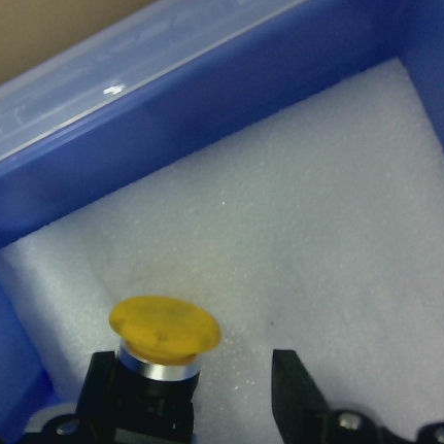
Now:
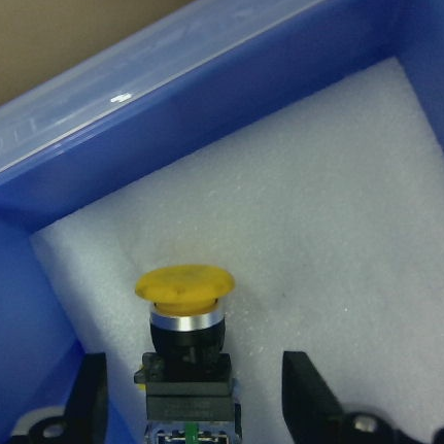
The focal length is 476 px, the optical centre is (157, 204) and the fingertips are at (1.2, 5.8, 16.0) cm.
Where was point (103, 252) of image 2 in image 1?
[72, 274]
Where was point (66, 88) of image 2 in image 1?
[30, 87]
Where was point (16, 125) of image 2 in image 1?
out of view
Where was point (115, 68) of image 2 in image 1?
[97, 61]
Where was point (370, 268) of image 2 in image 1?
[368, 294]
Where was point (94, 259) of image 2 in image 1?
[61, 281]
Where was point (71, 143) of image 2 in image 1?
[30, 156]
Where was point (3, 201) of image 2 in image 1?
out of view
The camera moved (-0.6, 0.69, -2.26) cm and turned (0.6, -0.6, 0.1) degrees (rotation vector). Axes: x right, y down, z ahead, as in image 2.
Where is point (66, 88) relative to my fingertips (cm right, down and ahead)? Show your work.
Match in image 1: (30, 87)
Lens distortion: small
With the camera's turn undone = (30, 87) rotated by (-0.6, 0.6, -0.1) degrees = (35, 93)
Parallax in x = 35 - 66 = -31 px
Pixels from centre = 35 - 157 = -122 px
Depth = (focal length * move right - pixels from centre * move ahead) / parallax = (476 * (-0.6) - (-122) * (-2.26)) / (-31) = (-285.6 - 275.72) / (-31) = -561.32 / (-31) = 18.1 cm
Right of the camera = (x - centre x) * depth / focal length = (66 - 157) * 18.1 / 476 = -3.5 cm
Down from the camera = (y - centre y) * depth / focal length = (88 - 204) * 18.1 / 476 = -4.4 cm
Offset = (right, down, depth) - fingertips = (-3.5, -4.4, 18.1) - (1.2, 5.8, 16.0) = (-4.7, -10.2, 2.1) cm
Between the fingers? no
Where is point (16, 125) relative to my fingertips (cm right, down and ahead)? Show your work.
Match in image 1: out of view, so can't triangulate
Depth by eye ~ 18.5 cm
Right of the camera = (x - centre x) * depth / focal length = (16 - 157) * 18.5 / 476 = -5.5 cm
Down from the camera = (y - centre y) * depth / focal length = (125 - 204) * 18.5 / 476 = -3.1 cm
Offset = (right, down, depth) - fingertips = (-5.5, -3.1, 18.5) - (1.2, 5.8, 16.0) = (-6.7, -8.9, 2.5) cm
Between the fingers? no
